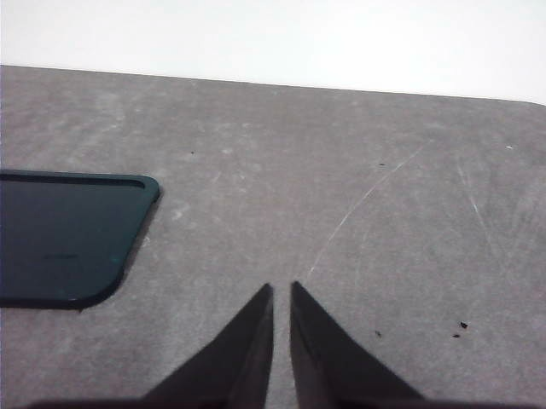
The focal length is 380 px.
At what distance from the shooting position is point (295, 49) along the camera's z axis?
0.654 metres

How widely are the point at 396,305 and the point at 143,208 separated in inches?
8.82

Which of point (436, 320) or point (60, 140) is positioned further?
point (60, 140)

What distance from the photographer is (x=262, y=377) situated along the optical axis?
98 millimetres

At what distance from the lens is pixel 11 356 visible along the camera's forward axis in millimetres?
221

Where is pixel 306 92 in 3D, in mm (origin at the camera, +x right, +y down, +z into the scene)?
(46, -193, 668)

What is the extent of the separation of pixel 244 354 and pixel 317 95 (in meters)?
0.622

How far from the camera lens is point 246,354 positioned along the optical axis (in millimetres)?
80

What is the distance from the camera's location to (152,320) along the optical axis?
0.250m

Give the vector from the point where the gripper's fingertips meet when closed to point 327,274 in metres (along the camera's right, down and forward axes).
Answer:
(0.035, 0.026, 0.174)

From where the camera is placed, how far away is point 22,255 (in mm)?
285

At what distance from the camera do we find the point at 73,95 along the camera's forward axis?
56.8 centimetres

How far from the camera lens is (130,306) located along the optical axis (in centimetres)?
25.8

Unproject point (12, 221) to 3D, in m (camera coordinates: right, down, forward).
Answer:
(-0.219, 0.015, 0.317)

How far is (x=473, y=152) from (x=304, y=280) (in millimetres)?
345

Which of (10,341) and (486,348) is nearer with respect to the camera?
(10,341)

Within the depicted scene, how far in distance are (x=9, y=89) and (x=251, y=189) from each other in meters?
0.445

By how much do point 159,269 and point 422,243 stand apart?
220 mm

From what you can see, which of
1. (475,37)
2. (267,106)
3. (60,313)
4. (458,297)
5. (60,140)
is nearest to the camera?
(60,313)

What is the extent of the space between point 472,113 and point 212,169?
1.501 feet

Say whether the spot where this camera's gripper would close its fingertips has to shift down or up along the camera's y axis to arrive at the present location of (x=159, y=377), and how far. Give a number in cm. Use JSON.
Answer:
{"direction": "down", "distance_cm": 6.9}

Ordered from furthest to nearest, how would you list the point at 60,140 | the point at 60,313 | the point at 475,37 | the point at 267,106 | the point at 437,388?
1. the point at 475,37
2. the point at 267,106
3. the point at 60,140
4. the point at 60,313
5. the point at 437,388

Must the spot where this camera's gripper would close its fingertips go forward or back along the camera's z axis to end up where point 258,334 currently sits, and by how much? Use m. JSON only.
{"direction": "back", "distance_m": 0.034}

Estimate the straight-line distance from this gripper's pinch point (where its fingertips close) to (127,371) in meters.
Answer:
0.147

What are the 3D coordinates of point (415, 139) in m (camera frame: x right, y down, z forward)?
(0.187, -0.088, 0.530)

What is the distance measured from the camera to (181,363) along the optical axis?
22.7 cm

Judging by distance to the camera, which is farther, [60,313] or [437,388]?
[60,313]
